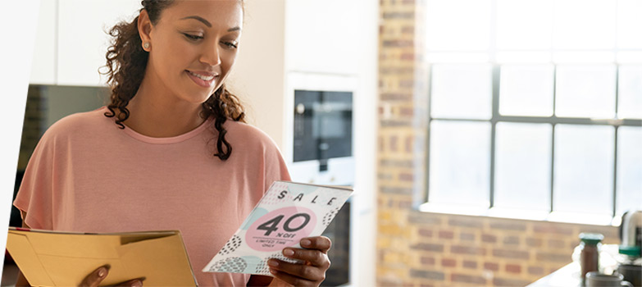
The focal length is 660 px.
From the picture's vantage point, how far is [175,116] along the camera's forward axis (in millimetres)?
832

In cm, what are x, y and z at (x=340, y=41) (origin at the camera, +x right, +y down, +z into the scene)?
(11, -55, 357)

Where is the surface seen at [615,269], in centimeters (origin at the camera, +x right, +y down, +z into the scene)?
(101, 43, 227)

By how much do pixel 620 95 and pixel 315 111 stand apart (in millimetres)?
1957

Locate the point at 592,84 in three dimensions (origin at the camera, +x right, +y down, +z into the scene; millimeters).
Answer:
(1648, -361, 3998)

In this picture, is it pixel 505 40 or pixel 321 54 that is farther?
pixel 505 40

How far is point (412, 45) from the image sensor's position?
421 cm

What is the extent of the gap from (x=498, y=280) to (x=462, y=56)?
1435mm

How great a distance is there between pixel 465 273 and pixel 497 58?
1378 mm

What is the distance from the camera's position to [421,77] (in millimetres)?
4297

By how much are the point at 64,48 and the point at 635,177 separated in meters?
3.41

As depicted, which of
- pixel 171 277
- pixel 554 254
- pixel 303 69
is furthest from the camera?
pixel 554 254

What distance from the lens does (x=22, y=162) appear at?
2008 millimetres

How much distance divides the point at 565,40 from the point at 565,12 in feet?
0.56

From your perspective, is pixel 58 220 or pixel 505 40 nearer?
pixel 58 220

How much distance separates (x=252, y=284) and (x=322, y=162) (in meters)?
2.27

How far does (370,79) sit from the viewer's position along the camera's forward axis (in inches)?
164

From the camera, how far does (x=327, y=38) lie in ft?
11.1

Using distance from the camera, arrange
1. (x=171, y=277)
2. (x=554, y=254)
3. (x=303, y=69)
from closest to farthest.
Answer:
(x=171, y=277), (x=303, y=69), (x=554, y=254)

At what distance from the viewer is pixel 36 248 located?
647mm

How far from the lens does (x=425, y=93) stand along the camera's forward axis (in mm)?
4348

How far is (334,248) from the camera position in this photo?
11.5 ft

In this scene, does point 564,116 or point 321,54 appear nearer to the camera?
point 321,54
